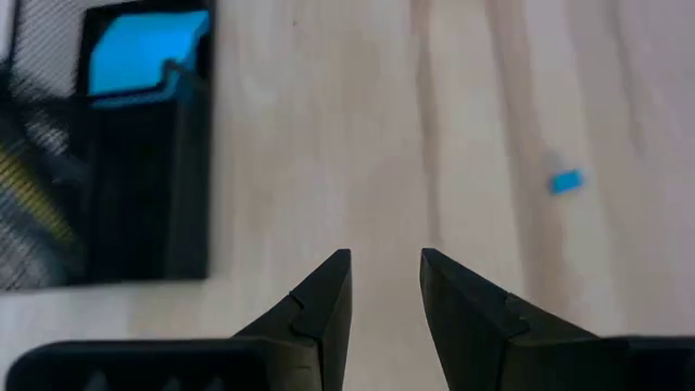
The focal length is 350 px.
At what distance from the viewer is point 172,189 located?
0.715 feet

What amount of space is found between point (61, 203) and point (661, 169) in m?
0.339

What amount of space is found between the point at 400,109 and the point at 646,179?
144mm

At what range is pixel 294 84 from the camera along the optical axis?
237 mm

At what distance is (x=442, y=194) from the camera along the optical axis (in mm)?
208

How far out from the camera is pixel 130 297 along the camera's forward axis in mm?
223

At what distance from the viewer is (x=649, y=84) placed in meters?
0.204

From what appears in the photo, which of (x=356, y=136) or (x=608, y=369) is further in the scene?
(x=356, y=136)

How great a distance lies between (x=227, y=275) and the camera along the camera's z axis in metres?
0.216

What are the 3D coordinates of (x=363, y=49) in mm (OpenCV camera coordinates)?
(9, -100, 235)

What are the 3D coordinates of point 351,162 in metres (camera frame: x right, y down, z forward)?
(0.001, -0.023, 0.220)

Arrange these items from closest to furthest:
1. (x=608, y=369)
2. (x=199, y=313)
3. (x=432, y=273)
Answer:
(x=608, y=369), (x=432, y=273), (x=199, y=313)

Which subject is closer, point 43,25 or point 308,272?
point 308,272

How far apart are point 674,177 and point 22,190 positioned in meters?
0.350

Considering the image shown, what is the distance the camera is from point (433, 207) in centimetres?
20.7

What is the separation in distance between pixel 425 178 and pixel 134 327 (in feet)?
0.666

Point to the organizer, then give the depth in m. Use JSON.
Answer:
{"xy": [109, 163], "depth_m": 0.227}

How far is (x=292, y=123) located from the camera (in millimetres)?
231
